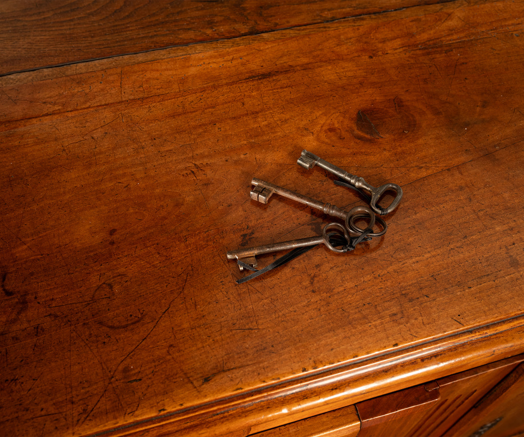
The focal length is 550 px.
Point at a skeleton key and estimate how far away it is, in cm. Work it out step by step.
Position in the image: (325, 208)
Edges: (251, 183), (387, 227)
Apparent span = √((387 − 251)² + (227 − 183)²) = 143 px
Real span ≈ 9.2 cm
Distance = focal length × real span ÷ apparent span = 550 × 9.2 ÷ 143 = 35.4 cm
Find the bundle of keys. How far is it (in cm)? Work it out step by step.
Position in the image: (330, 230)
Edges: (227, 254), (400, 188)
Apparent span = √((400 − 227)² + (254 − 188)²) = 185 px
Real span ≈ 11.7 cm
Distance = focal length × real span ÷ apparent span = 550 × 11.7 ÷ 185 = 34.8 cm
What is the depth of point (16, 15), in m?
0.469
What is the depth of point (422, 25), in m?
0.454
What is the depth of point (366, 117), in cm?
39.9
